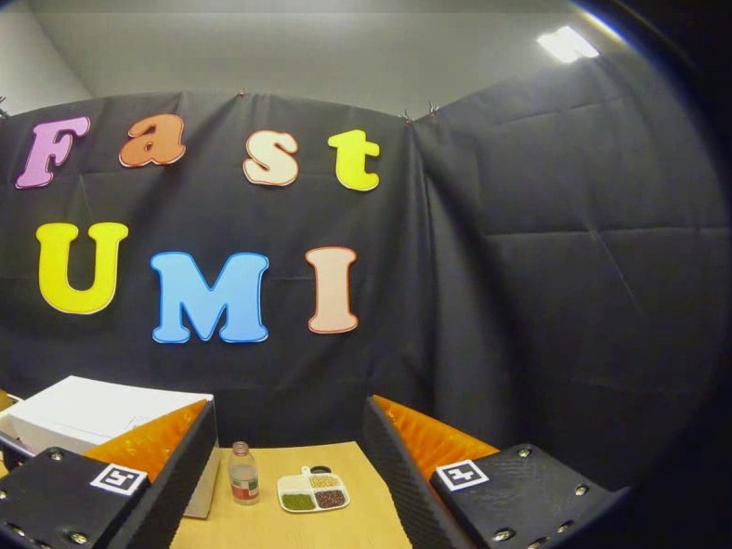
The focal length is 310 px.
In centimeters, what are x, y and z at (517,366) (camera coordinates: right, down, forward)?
(43.2, 26.9, 70.5)

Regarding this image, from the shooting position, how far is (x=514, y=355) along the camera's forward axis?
0.721 meters

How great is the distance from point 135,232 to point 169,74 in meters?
1.715

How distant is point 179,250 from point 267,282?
285 mm

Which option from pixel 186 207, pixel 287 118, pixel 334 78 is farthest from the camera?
pixel 334 78

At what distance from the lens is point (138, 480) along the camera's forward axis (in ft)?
0.157

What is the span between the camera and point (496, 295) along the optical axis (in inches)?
30.59

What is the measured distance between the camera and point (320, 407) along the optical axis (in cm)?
89.3

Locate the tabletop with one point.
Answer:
(333, 542)

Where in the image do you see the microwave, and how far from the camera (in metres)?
(99, 412), 0.341 metres

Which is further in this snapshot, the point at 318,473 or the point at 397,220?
the point at 397,220

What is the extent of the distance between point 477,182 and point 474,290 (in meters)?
0.360

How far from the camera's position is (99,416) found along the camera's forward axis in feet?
1.077

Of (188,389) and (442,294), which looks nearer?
(188,389)

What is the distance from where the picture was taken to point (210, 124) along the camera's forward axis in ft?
2.545

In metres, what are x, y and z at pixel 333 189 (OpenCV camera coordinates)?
(-0.101, -0.324, 0.972)

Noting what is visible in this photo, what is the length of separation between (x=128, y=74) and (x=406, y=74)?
6.533 ft

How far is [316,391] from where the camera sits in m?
0.892

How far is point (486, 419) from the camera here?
2.441 ft
